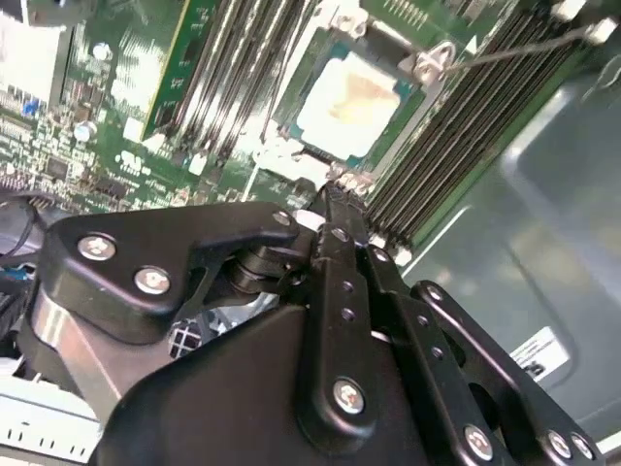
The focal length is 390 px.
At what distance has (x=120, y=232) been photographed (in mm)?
76

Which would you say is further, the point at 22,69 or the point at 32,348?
the point at 22,69

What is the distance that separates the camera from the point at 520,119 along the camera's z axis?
207 millimetres

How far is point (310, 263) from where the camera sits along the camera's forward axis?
0.107m

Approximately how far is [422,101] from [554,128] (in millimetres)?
69

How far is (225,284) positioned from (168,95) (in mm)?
114

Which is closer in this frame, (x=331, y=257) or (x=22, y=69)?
(x=331, y=257)

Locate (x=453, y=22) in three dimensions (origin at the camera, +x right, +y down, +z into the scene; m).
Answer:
(0.069, -0.099, 0.181)

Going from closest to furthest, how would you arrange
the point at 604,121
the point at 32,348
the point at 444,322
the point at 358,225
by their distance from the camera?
the point at 32,348
the point at 444,322
the point at 358,225
the point at 604,121

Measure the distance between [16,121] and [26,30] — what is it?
5.5cm

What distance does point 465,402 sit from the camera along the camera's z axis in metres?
0.074

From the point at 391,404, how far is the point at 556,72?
0.647 feet

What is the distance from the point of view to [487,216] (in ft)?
0.692

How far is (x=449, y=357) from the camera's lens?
8.5 centimetres

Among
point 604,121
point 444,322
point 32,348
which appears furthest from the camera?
point 604,121

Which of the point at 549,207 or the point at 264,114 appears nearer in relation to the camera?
the point at 549,207

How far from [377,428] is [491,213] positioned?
6.83 inches

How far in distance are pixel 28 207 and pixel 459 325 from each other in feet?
0.818

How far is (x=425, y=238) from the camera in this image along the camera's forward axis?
0.815 ft

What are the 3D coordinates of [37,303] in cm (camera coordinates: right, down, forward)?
(-5.0, 1.3, 7.0)

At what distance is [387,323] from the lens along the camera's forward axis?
97 mm

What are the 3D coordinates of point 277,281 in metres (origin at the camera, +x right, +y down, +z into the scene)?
(-0.009, 0.015, 0.113)

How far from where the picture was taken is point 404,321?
0.299 feet
